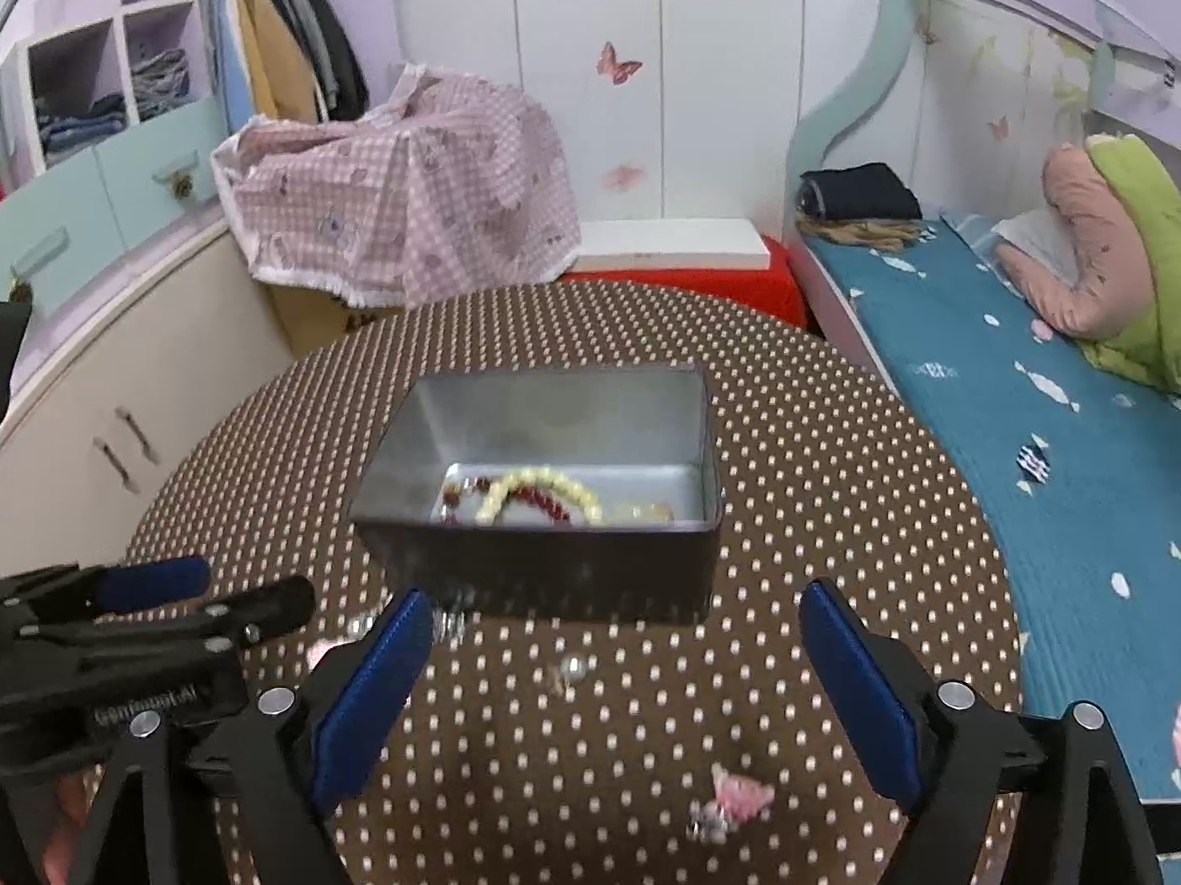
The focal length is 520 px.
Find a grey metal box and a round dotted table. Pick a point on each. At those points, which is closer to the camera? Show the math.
Grey metal box: pixel (535, 563), depth ≈ 19.1 cm
Round dotted table: pixel (830, 504), depth ≈ 25.8 cm
Compare the depths: 19.1 < 25.8
Answer: grey metal box
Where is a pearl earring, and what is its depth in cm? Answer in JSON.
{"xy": [573, 669], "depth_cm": 20.0}
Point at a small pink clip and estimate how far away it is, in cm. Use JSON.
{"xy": [733, 802], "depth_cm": 15.7}
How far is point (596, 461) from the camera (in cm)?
28.4
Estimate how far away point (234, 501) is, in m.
0.290
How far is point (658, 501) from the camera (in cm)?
26.8
